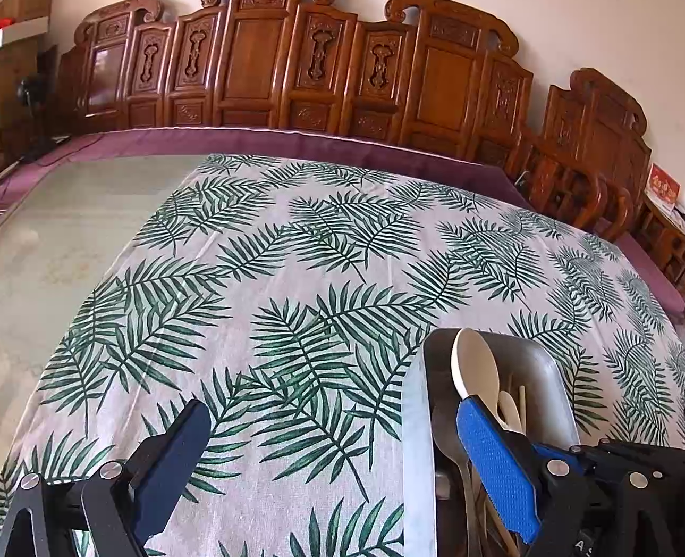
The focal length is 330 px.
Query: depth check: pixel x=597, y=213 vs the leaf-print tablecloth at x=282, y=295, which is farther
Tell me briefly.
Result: Probably pixel x=597, y=213.
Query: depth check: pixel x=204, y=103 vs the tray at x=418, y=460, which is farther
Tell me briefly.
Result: Probably pixel x=204, y=103.
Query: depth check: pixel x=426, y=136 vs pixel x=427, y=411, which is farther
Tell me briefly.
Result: Probably pixel x=426, y=136.
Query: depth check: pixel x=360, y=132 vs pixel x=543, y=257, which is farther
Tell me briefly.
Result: Probably pixel x=360, y=132.
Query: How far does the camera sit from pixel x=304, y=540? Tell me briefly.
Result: 0.146 m from the camera.
